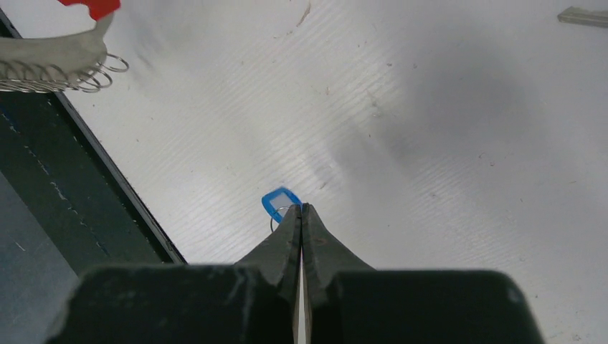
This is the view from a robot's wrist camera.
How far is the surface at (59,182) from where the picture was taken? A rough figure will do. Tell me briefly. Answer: That's 34 centimetres.
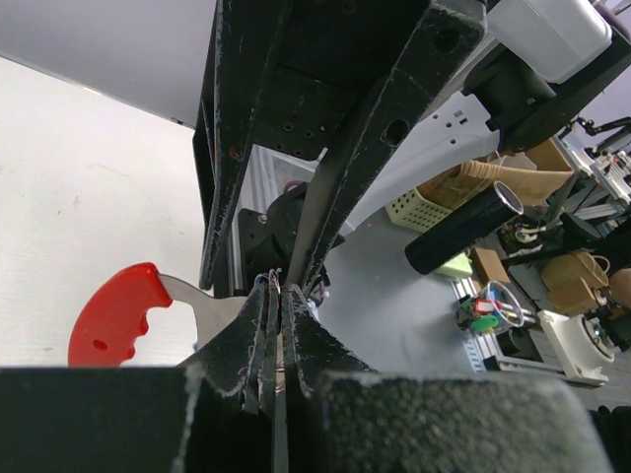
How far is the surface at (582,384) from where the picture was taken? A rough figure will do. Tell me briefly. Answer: That's 98 centimetres.
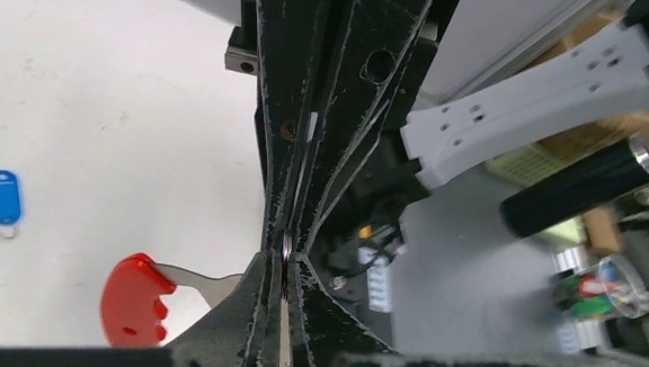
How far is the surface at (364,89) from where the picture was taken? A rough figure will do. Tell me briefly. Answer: That's 15 centimetres.
